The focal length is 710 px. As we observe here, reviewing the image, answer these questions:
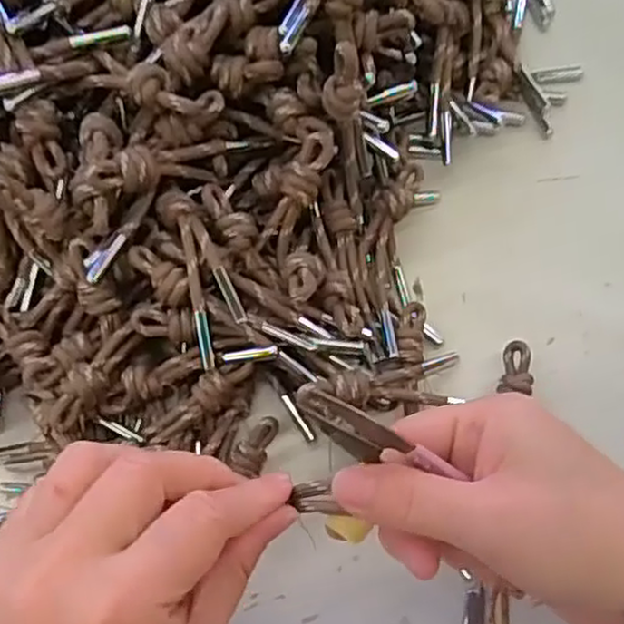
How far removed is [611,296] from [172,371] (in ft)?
0.686

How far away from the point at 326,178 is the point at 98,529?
0.209m

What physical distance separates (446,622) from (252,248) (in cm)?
18.1

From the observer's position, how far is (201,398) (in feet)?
1.009

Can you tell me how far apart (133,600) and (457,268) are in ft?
0.754

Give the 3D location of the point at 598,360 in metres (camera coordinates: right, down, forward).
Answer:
(0.136, 0.024, 0.329)

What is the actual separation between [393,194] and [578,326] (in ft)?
0.349

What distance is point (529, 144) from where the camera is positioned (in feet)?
1.268

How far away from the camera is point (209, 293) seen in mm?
311

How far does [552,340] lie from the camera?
333 mm

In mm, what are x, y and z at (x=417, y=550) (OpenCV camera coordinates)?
(35, 79, 222)

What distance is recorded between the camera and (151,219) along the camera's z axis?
334 millimetres

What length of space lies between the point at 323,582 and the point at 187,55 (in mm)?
224

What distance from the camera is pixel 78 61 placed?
338 millimetres

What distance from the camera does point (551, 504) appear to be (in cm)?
20.5

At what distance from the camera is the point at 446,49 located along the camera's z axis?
1.251 feet

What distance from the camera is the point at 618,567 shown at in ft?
0.647

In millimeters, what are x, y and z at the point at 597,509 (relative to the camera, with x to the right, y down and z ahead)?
(87, 60, 202)
